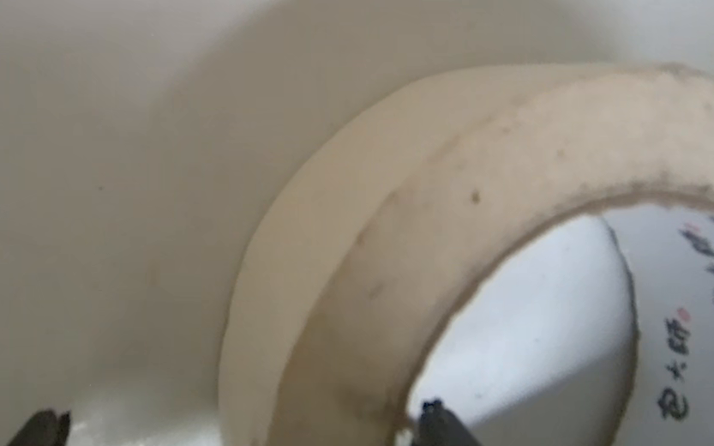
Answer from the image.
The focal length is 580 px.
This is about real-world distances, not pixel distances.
Operator: Report the point-to-point distance between pixel column 225, row 349 and pixel column 323, row 131.
Robot: 0.041 m
Operator: For the log: distance between pixel column 287, row 114 and pixel column 211, row 424?
Robot: 0.057 m
Operator: Estimate depth: pixel column 287, row 114.
Robot: 0.105 m
Operator: Estimate how far from the lens pixel column 379, row 378 is.
Robot: 0.084 m
Operator: Tell me the distance between the camera and pixel column 225, row 349.
Robot: 0.107 m
Operator: Depth to pixel column 211, row 424, please.
Robot: 0.114 m
Operator: Measure how far pixel column 379, row 378 and pixel column 231, row 382 are from each other.
Robot: 0.029 m
